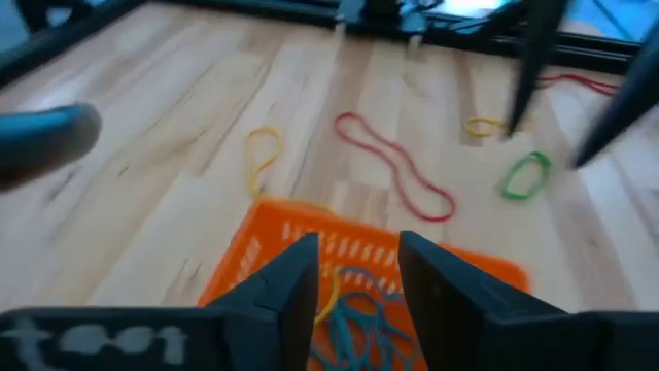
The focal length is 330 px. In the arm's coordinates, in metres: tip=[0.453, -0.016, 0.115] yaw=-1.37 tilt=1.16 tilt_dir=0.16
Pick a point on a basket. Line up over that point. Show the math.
Basket: at (268, 248)
Spot straight below the gripper: (332, 369)
Offset right in the picture ≈ -0.042 m
Offset up in the picture ≈ 0.059 m
Picture right, in the arm's axes = (cos(yaw), sin(yaw)) = (cos(-1.37), sin(-1.37)) = (0.199, -0.980)
Picture up, in the arm's axes = (-sin(yaw), cos(yaw)) = (0.980, 0.199)
Move = offset right × picture right + offset up × picture up = -0.042 × (0.199, -0.980) + 0.059 × (0.980, 0.199) = (0.049, 0.053) m
Target = tip + move = (0.453, -0.016) + (0.049, 0.053) = (0.502, 0.037) m
Length of the move = √(0.049² + 0.053²) = 0.072 m
Lined up to begin with (within 0.02 m)? 0.072 ≥ 0.02, so no
